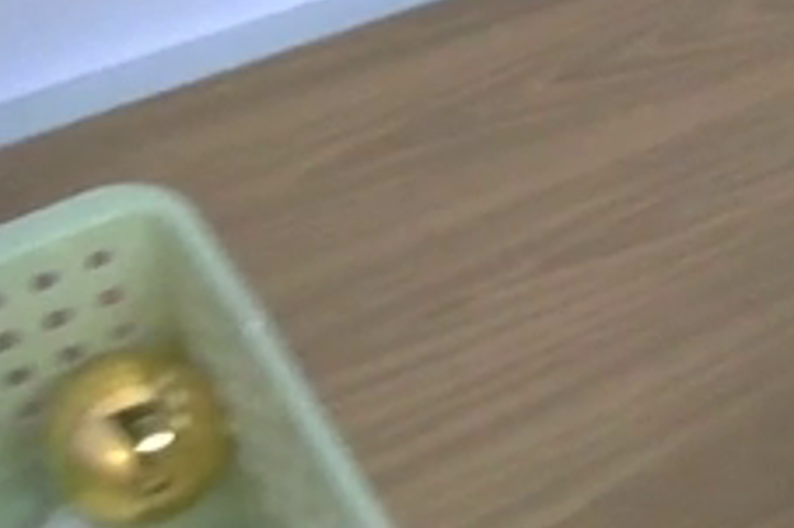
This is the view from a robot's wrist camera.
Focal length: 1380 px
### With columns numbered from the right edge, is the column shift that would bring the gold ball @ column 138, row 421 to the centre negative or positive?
negative

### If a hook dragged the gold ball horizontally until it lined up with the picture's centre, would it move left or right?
right

